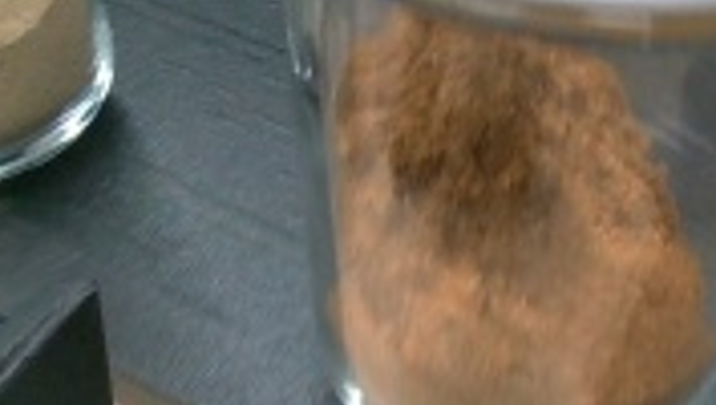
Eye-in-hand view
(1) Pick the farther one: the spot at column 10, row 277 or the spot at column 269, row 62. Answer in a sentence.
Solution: Between the spot at column 10, row 277 and the spot at column 269, row 62, the more distant from the lens is the spot at column 269, row 62.
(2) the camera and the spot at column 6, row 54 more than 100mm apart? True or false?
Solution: true
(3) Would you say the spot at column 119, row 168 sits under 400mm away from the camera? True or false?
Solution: true
